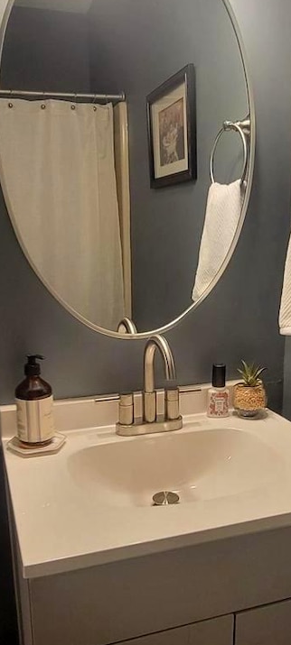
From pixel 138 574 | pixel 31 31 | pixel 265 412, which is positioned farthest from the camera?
pixel 265 412

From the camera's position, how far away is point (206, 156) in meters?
1.26

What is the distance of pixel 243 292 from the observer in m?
1.34

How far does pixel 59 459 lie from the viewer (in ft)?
3.48

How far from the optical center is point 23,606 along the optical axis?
865 mm

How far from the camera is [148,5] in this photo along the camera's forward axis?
3.89ft

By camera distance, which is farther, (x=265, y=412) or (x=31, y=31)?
(x=265, y=412)

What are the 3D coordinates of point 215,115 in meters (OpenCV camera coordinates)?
(0.16, -0.46, 1.26)

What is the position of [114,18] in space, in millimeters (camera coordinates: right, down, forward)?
(-63, -610, 1160)

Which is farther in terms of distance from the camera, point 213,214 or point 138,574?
point 213,214

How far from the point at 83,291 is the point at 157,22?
0.58m

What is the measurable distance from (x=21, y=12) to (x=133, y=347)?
703 mm

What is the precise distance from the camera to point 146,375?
1.20 meters

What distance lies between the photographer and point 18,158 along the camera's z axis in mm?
1129

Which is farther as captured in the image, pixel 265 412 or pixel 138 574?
pixel 265 412

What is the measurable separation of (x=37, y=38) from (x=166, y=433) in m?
0.84

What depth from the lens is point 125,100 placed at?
1.17 meters

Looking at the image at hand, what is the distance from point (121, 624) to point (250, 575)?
0.21 m

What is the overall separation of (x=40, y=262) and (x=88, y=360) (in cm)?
24

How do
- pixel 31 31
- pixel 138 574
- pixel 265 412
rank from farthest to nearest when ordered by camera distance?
pixel 265 412 → pixel 31 31 → pixel 138 574

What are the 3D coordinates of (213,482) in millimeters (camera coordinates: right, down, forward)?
(147, 347, 1164)

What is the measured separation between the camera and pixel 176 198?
4.11 ft

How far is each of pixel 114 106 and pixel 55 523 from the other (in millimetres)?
832
